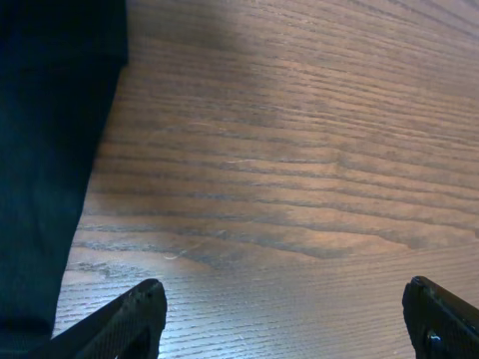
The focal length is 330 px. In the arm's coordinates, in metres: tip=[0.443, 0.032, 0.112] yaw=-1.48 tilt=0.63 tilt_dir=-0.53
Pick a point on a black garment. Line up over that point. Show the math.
Black garment: pixel (45, 46)
Going straight down, the gripper lands at: (208, 240)
Gap right in the image ≈ -0.090 m
Gap up in the image ≈ 0.106 m
Image right, in the arm's axes = (cos(yaw), sin(yaw)) = (cos(-1.48), sin(-1.48)) = (0.091, -0.996)
Image up, in the arm's axes = (-sin(yaw), cos(yaw)) = (0.996, 0.091)
Move = gap right · image right + gap up · image up = -0.090 · (0.091, -0.996) + 0.106 · (0.996, 0.091) = (0.097, 0.099) m
Target = tip + move = (0.443, 0.032) + (0.097, 0.099) = (0.540, 0.131) m
Length of the move = √(0.097² + 0.099²) = 0.139 m
Lined up already (within 0.02 m)? 0.139 ≥ 0.02, so no
